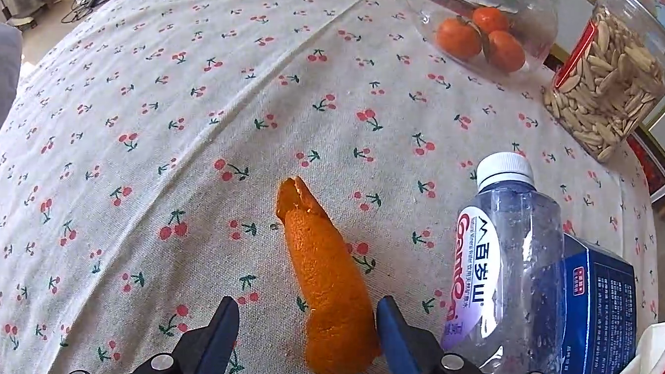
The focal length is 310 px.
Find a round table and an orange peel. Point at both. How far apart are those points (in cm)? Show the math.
Round table: at (161, 113), depth ≈ 17.5 cm
Orange peel: at (327, 296), depth ≈ 11.2 cm
Offset across the image ≈ 14.5 cm
Depth offset = 17.5 - 11.2 = 6.3 cm
Straight-line distance = sqrt(offset across the image^2 + depth offset^2) = sqrt(14.5^2 + 6.3^2) = 15.8 cm
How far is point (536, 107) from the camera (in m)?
0.194
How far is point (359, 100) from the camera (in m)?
0.184
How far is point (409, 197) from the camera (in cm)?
15.8
